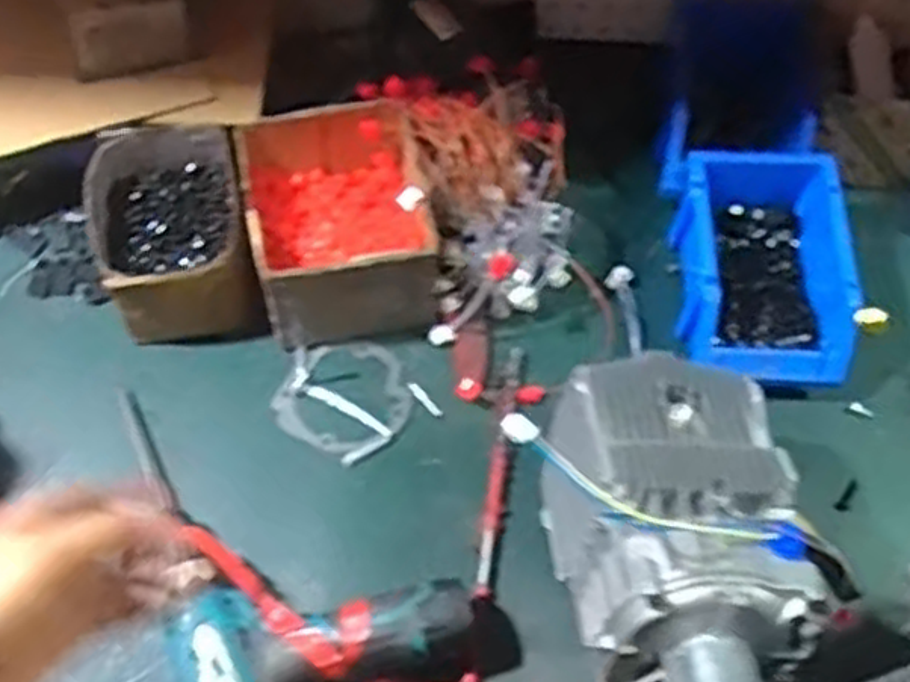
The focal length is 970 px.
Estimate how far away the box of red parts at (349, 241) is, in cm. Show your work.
Endpoints: (323, 107), (361, 340)
Actual size ≈ 18.6 cm
Size in the image = sqrt((361 - 323)^2 + (340 - 107)^2) = 236 px
Depth = focal length * actual size / size in the image = 970 * 18.6 / 236 = 76.4 cm
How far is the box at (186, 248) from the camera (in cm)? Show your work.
Endpoints: (147, 125), (190, 342)
Actual size ≈ 17.5 cm
Size in the image = sqrt((190 - 147)^2 + (342 - 125)^2) = 221 px
Depth = focal length * actual size / size in the image = 970 * 17.5 / 221 = 76.8 cm
